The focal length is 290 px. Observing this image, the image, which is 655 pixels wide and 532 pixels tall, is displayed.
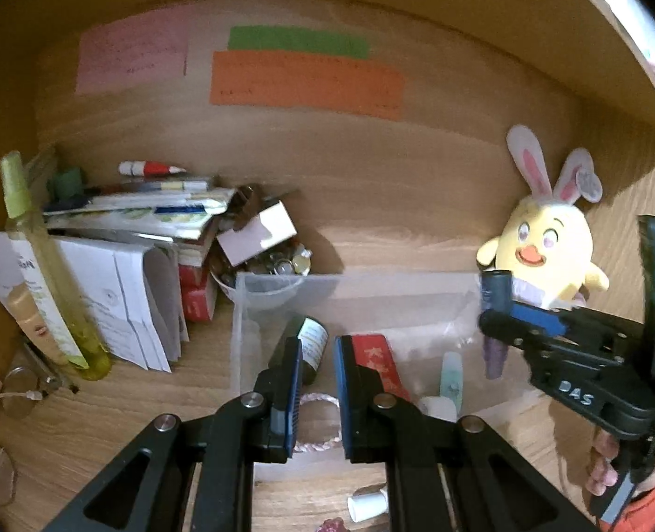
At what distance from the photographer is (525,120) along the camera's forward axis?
0.984 ft

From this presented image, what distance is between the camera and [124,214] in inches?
7.54

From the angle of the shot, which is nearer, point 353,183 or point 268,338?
point 268,338

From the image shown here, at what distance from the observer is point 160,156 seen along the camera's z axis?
0.268 meters

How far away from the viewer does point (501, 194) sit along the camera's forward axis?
0.368 m

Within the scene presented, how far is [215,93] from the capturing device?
0.805ft

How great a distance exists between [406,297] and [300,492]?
0.214 meters

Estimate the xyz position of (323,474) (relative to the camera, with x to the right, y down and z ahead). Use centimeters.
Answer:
(-0.3, 15.9, 17.6)

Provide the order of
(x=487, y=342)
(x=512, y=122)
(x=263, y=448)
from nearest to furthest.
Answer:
(x=263, y=448)
(x=487, y=342)
(x=512, y=122)

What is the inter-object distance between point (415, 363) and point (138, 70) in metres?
0.440

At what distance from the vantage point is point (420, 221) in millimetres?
377

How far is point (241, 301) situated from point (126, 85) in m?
0.275

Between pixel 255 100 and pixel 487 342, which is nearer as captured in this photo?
pixel 487 342

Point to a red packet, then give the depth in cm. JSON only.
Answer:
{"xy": [375, 357], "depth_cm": 27.0}

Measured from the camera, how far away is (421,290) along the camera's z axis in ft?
0.960

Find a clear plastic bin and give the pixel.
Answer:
(248, 325)

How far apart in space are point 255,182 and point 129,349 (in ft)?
0.731

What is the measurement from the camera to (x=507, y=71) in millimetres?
257

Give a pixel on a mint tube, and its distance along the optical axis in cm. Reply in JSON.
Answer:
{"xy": [452, 377], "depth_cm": 24.9}

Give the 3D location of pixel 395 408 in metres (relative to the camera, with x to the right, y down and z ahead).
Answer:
(0.020, 0.041, 0.073)

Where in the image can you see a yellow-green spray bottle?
(47,270)
